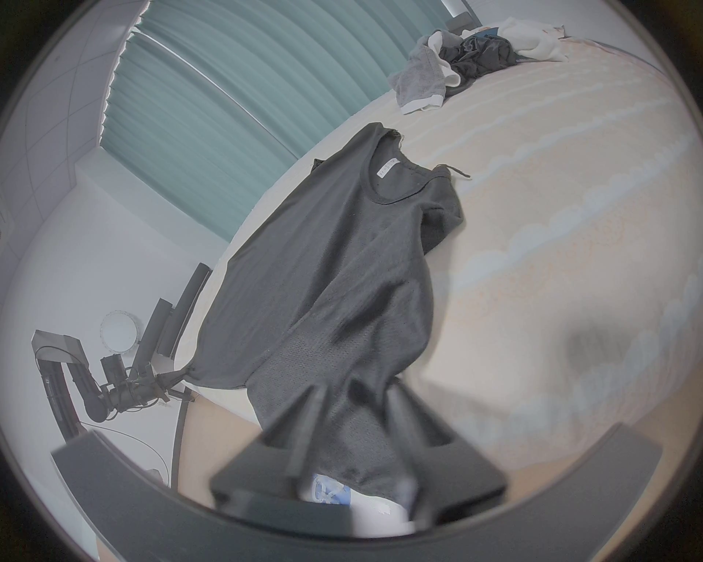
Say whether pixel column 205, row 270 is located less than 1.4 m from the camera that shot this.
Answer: No.
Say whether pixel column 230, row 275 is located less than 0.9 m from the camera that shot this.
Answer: Yes.
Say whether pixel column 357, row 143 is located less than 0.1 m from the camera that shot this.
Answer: No.
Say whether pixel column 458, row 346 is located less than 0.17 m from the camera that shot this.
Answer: Yes.
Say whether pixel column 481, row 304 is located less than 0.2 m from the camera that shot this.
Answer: Yes.
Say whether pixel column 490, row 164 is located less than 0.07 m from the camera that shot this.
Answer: No.
